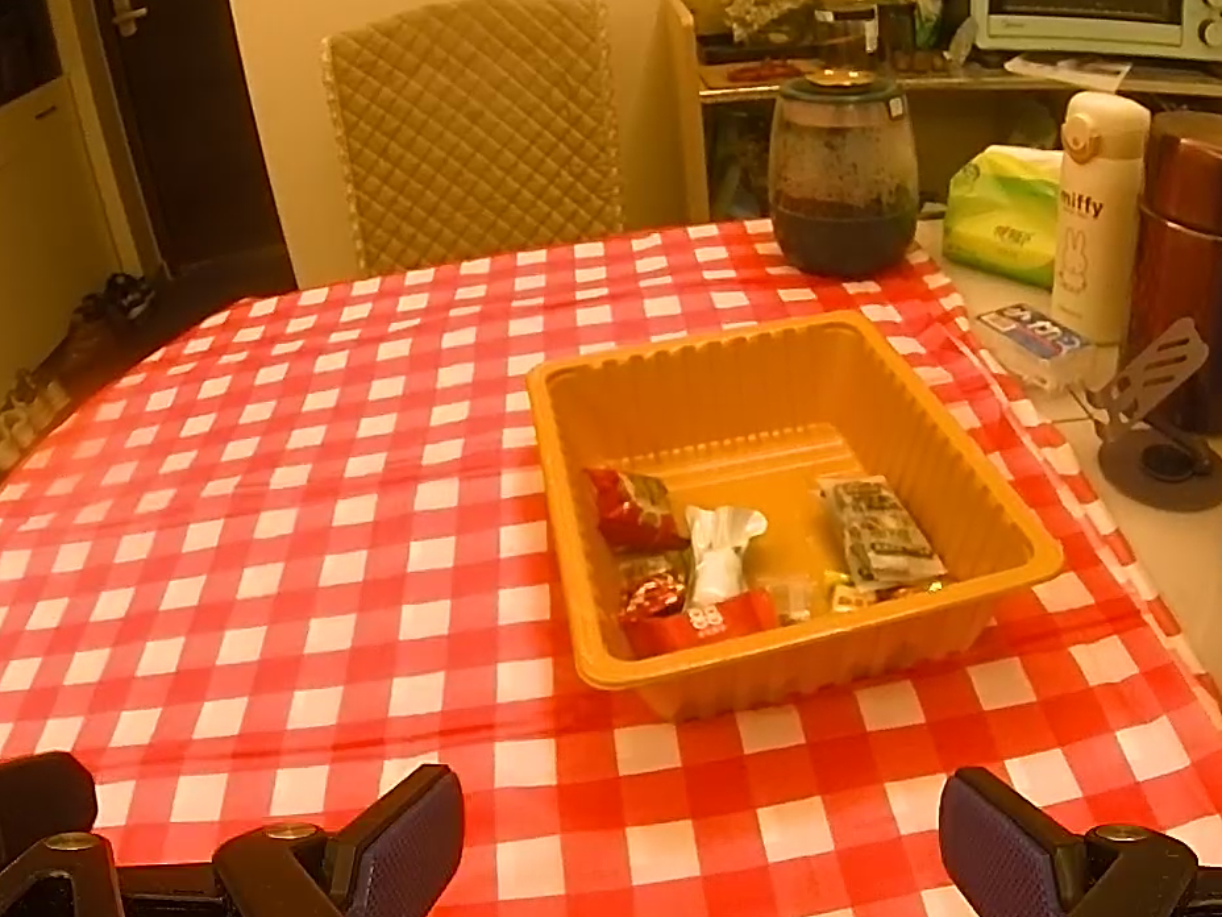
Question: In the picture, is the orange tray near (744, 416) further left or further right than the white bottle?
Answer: Left

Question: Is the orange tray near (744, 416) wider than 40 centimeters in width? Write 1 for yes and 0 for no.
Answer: 0

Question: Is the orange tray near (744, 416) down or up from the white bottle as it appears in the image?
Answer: Down

